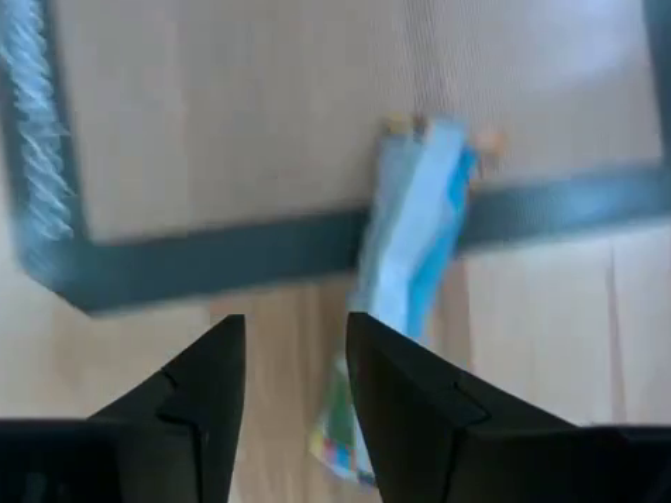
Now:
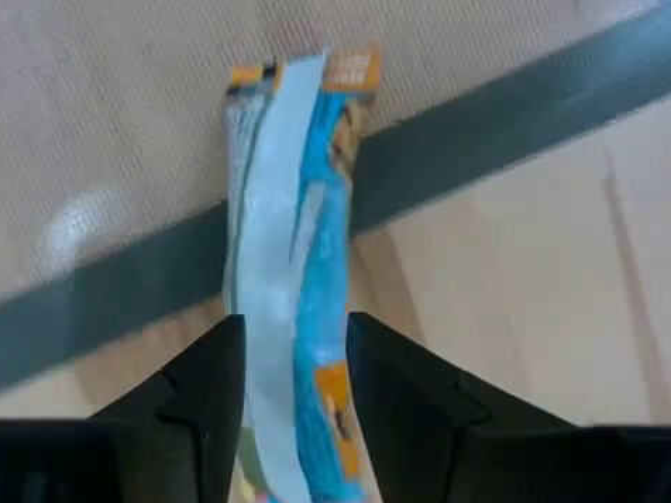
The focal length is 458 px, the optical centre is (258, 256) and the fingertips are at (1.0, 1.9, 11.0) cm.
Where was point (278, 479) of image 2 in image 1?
[356, 433]
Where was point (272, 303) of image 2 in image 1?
[397, 288]
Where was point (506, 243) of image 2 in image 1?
[537, 296]
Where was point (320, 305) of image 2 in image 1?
[425, 299]
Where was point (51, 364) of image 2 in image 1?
[194, 293]
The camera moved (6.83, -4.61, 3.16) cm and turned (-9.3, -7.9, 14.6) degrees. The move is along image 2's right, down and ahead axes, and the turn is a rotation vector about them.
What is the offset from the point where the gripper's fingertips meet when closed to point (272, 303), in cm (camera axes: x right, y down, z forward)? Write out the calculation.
In image 1: (397, 288)
Lens distortion: small
With the camera's turn undone = (397, 288) rotated by (9.3, 7.9, -14.6) degrees = (465, 167)
Shift in x = 465 − 272 = 193 px
Pixels from centre = 465 − 258 = 207 px
Depth = (focal length × move right − pixels from centre × move ahead) / shift = (458 × 6.83 − 207 × 3.16) / 193 = (3128.14 − 654.12) / 193 = 2474.02 / 193 = 12.8 cm
Right of the camera = (x − centre x) × depth / focal length = (272 − 258) × 12.8 / 458 = 0.4 cm
Down from the camera = (y − centre y) × depth / focal length = (303 − 256) × 12.8 / 458 = 1.3 cm
Offset = (right, down, depth) − fingertips = (0.4, 1.3, 12.8) − (1.0, 1.9, 11.0) = (-0.6, -0.6, 1.8) cm
Between the fingers? no
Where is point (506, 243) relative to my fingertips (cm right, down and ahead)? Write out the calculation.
In image 1: (537, 296)
Lens distortion: small
With the camera's turn undone = (537, 296) rotated by (9.3, 7.9, -14.6) degrees = (627, 134)
Shift in x = 627 − 506 = 121 px
Pixels from centre = 627 − 258 = 369 px
Depth = (focal length × move right − pixels from centre × move ahead) / shift = (458 × 6.83 − 369 × 3.16) / 121 = (3128.14 − 1166.04) / 121 = 1962.1 / 121 = 16.2 cm
Right of the camera = (x − centre x) × depth / focal length = (506 − 258) × 16.2 / 458 = 8.8 cm
Down from the camera = (y − centre y) × depth / focal length = (243 − 256) × 16.2 / 458 = -0.5 cm
Offset = (right, down, depth) − fingertips = (8.8, -0.5, 16.2) − (1.0, 1.9, 11.0) = (7.8, -2.4, 5.2) cm
Between the fingers? no
